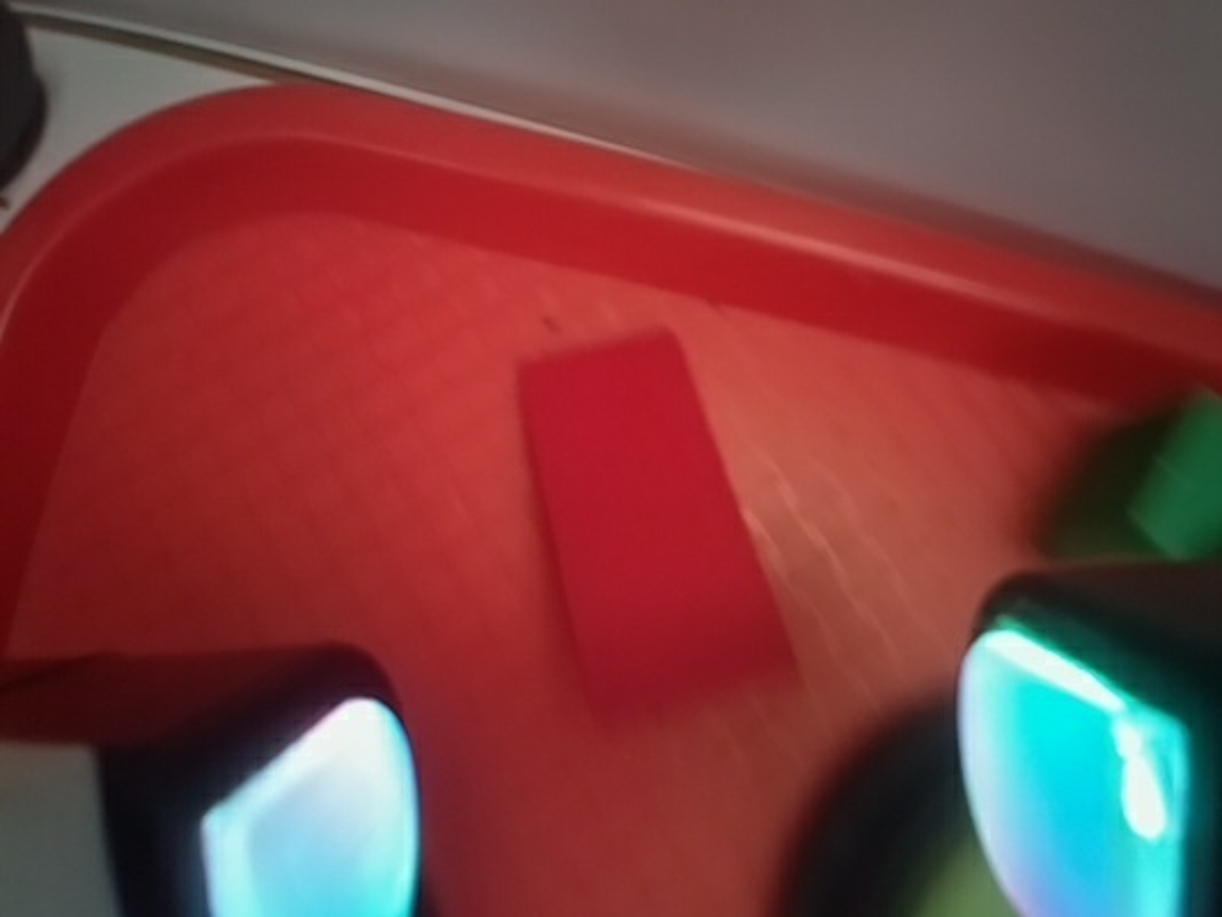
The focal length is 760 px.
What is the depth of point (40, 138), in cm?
15.1
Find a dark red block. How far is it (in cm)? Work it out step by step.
Position in the image: (613, 429)
Endpoints: (608, 348), (695, 695)
Apparent size = √((695 − 608)² + (695 − 348)²) = 358 px
Actual size ≈ 6.3 cm
Depth = focal length × actual size ÷ apparent size = 760 × 6.3 ÷ 358 = 13.4 cm
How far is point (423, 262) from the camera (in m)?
0.15
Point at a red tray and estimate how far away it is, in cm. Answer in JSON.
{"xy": [278, 299], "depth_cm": 14.3}
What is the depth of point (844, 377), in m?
0.15
